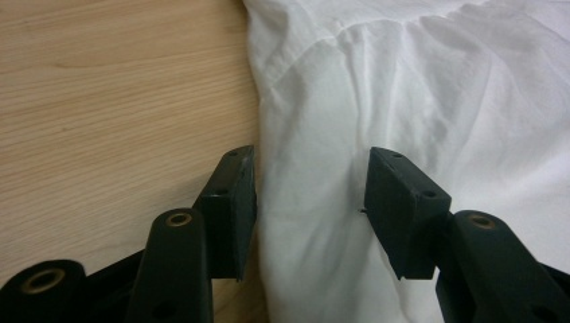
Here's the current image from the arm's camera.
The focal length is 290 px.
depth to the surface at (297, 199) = 10 cm
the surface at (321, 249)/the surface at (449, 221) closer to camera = the surface at (449, 221)
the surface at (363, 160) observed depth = 12 cm
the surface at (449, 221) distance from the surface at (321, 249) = 4 cm
